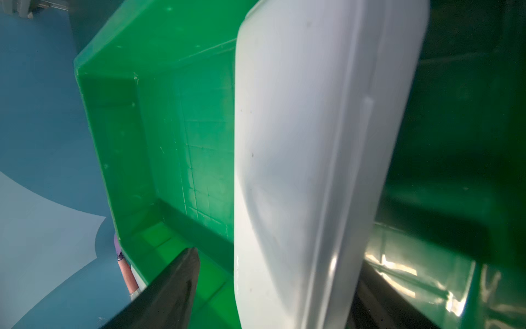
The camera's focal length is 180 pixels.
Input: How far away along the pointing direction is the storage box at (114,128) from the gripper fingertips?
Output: Around 0.169 meters forward.
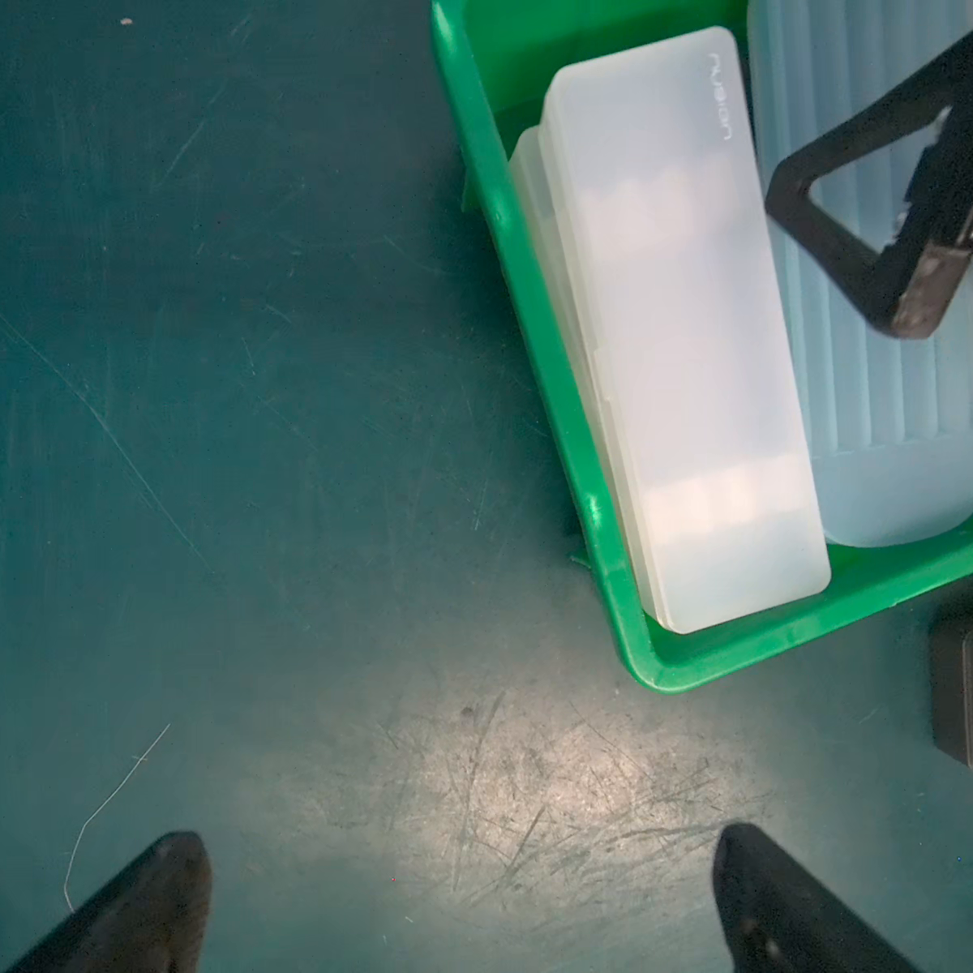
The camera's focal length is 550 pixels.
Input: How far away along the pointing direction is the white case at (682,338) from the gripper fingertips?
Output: Around 0.142 meters forward.
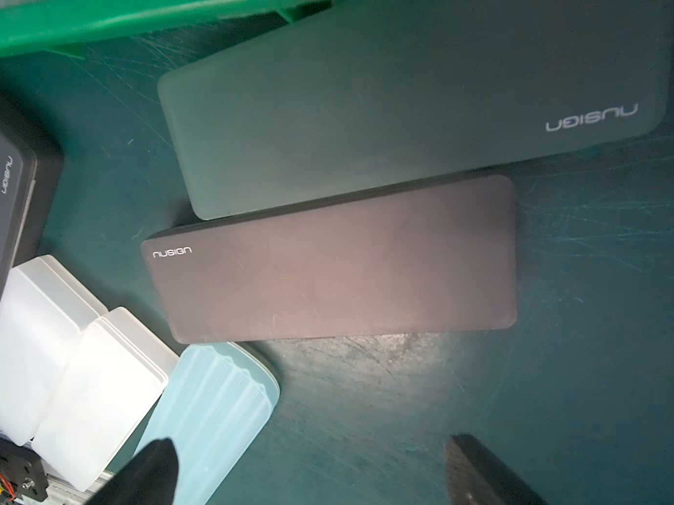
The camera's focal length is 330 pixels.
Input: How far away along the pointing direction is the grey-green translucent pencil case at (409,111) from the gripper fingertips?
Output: Around 0.088 meters forward.
